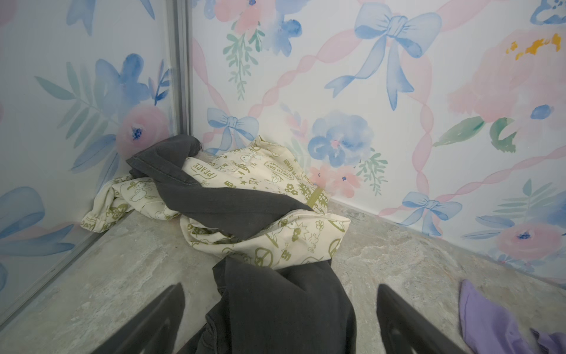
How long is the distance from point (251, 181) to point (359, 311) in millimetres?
292

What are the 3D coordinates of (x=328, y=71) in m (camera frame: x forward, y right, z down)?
(0.413, 0.104, -0.214)

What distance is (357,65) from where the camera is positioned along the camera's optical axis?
15.63 inches

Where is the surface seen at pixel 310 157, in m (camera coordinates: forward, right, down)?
(0.527, 0.083, -0.059)

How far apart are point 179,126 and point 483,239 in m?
0.886

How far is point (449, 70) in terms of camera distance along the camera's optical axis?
37.2 cm

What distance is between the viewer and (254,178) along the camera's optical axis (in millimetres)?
402

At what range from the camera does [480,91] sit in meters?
0.379

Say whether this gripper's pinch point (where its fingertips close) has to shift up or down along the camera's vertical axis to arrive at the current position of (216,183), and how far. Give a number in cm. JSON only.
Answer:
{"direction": "up", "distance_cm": 4.7}

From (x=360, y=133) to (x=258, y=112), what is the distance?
9.86 inches

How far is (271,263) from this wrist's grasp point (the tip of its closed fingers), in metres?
0.187

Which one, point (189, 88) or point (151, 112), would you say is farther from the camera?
point (189, 88)

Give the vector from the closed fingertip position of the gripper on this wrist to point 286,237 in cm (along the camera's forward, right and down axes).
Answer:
(17.9, 1.1, 2.3)

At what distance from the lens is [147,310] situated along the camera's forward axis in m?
0.075

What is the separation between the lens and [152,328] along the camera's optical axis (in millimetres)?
71

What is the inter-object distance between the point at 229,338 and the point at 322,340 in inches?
3.74

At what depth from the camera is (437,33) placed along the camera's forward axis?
34.8 cm

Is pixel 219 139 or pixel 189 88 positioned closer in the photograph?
pixel 189 88

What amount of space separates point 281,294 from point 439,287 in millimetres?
440

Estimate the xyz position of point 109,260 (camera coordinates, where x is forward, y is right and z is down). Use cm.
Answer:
(30.6, -26.3, 11.5)

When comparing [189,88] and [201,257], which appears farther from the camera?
[189,88]

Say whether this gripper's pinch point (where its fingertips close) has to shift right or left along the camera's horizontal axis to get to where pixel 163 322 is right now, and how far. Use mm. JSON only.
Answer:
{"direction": "left", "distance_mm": 45}

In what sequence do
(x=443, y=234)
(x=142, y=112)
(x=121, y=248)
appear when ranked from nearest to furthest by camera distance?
(x=121, y=248) < (x=142, y=112) < (x=443, y=234)

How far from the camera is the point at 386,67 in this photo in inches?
15.32

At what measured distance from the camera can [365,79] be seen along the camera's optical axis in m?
0.408

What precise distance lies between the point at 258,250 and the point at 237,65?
0.378 metres

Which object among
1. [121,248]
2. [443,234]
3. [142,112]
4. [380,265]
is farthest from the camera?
[443,234]
